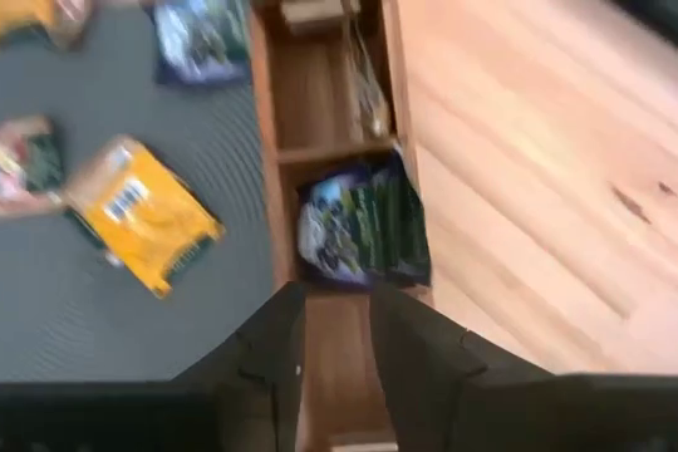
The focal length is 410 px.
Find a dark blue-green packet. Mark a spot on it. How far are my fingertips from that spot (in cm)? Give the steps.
Where the fingertips would meet: pixel (340, 297), depth ≈ 10.9 cm
Dark blue-green packet: pixel (363, 230), depth ≈ 19.7 cm
Ahead = object depth - fingertip depth = 19.7 - 10.9 = 8.8 cm
Right of the fingertips ≈ 1.9 cm
Down from the fingertips ≈ -1.7 cm
Total distance = sqrt(ahead^2 + right^2 + down^2) = sqrt(8.8^2 + 1.9^2 + (-1.7)^2) = 9.2 cm
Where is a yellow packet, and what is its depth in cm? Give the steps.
Location: (142, 214)
Opposite edges: (90, 161), (187, 258)
Apparent size = sqrt((187 - 90)^2 + (258 - 161)^2) = 137 px
Physical size ≈ 9.3 cm
Depth = focal length * physical size / apparent size = 410 * 9.3 / 137 = 27.8 cm
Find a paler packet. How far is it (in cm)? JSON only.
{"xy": [369, 94], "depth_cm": 22.5}
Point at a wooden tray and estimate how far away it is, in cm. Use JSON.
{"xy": [340, 329], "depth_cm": 23.0}
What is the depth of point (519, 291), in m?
0.24
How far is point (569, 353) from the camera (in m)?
0.23
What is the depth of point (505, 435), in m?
0.05
